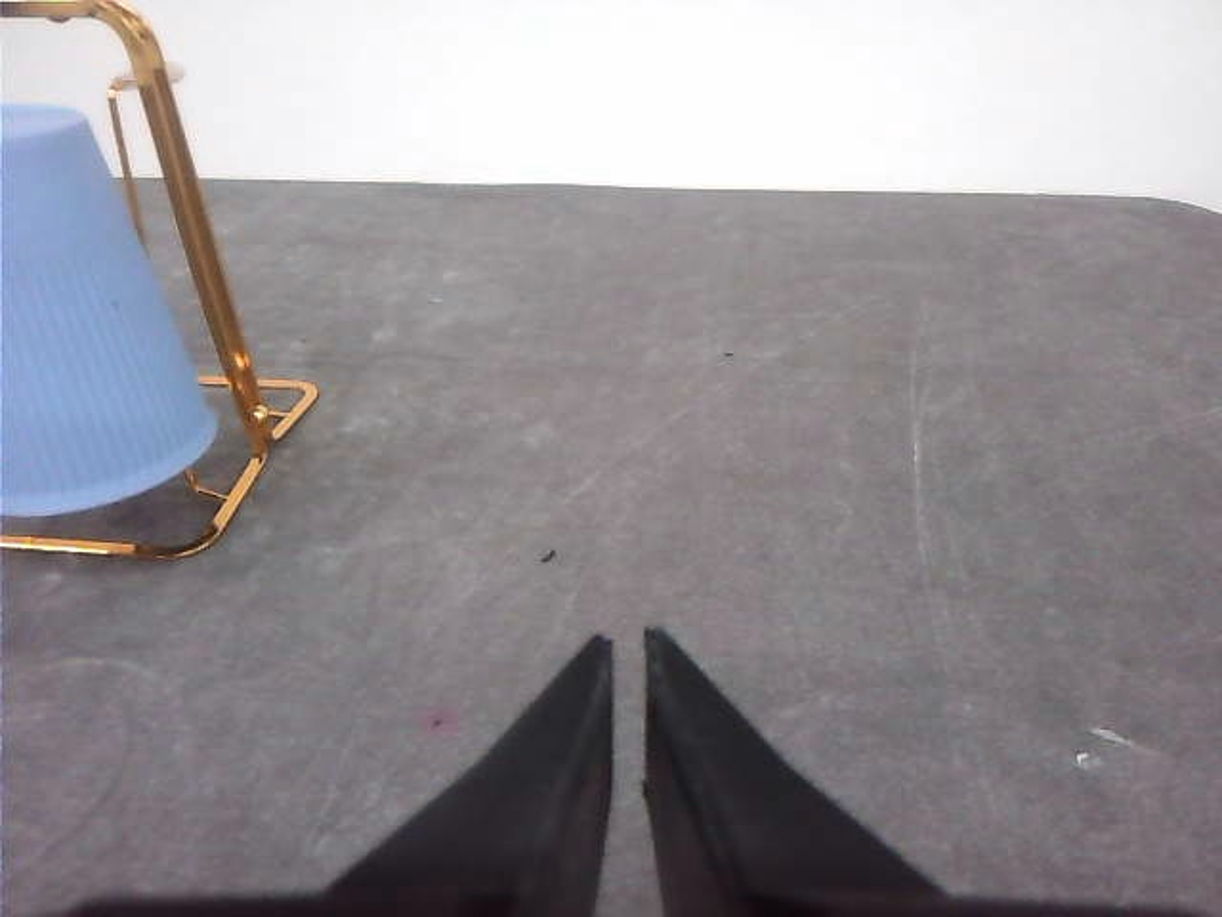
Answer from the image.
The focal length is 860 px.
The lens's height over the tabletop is 205 mm.
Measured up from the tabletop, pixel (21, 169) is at 139 mm.
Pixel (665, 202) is 0 mm above the tabletop.
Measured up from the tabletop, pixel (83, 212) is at 123 mm.
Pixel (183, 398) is 57 mm above the tabletop.
